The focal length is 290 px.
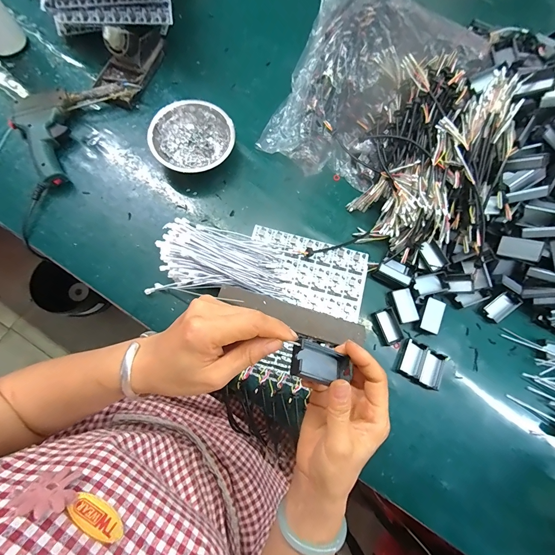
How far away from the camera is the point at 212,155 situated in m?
0.490

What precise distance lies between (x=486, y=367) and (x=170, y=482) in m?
0.455

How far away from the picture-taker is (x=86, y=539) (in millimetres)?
196

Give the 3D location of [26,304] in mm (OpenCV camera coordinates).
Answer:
(-944, 103, 1101)

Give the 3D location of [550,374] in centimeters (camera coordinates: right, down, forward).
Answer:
(40.9, 14.5, 43.8)

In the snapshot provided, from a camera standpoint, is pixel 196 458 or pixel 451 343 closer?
pixel 196 458

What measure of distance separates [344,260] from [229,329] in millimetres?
266

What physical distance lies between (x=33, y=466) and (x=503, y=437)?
1.781ft

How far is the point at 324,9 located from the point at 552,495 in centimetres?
87.1

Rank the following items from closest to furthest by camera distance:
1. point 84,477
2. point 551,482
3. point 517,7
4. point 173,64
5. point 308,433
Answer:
point 84,477
point 308,433
point 551,482
point 173,64
point 517,7

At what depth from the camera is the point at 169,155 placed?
473 mm

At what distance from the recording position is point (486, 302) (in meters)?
0.452

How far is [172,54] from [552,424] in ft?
2.824

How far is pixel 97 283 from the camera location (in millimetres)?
431

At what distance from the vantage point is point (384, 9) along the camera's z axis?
47.4cm

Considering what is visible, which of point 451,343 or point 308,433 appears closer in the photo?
point 308,433

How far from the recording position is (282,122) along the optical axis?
501mm

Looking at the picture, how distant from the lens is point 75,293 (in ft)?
3.426

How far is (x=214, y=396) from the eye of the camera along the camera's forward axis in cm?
49.6

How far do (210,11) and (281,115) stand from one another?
0.259 m

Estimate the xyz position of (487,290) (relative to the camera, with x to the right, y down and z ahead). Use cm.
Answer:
(32.4, 2.1, 45.2)

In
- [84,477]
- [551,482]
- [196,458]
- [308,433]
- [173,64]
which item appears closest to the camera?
[84,477]

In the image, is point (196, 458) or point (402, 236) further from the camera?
point (402, 236)
